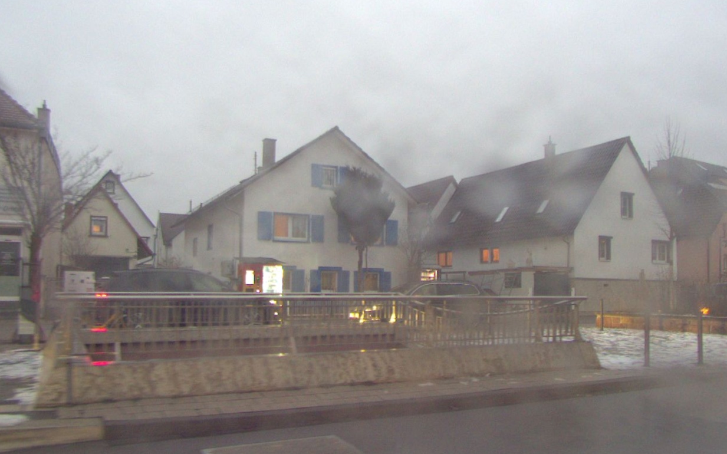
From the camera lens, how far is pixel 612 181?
110 feet

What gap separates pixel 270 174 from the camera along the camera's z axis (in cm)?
2470

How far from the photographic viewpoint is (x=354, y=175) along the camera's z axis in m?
24.5

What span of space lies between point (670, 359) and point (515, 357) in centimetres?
375

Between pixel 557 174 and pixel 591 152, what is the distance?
7.24 feet

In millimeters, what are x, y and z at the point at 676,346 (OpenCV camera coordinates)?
(6619, 2442, 12566)

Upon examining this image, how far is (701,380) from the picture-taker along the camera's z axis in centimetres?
850

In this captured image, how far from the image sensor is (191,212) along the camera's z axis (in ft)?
100

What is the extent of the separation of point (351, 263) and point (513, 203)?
1528 cm

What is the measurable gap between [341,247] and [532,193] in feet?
51.2

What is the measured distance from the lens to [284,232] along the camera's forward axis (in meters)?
24.9

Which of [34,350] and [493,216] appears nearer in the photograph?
[34,350]

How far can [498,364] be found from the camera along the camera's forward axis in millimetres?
8095

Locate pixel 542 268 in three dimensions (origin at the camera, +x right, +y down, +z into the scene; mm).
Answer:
(9885, 2261, 32711)

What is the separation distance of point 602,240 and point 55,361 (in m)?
31.9

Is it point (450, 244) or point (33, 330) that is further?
point (450, 244)

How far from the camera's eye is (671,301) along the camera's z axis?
746 inches

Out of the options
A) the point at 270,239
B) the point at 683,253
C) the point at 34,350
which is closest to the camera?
the point at 34,350

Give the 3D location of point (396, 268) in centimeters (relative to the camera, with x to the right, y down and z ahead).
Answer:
(152, 187, 2709)

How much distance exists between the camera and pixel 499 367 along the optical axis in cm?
806

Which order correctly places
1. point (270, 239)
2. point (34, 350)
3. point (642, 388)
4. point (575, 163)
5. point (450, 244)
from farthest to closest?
point (450, 244) > point (575, 163) > point (270, 239) > point (34, 350) > point (642, 388)

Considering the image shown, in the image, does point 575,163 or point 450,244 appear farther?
point 450,244

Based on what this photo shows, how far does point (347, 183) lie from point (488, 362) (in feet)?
54.1
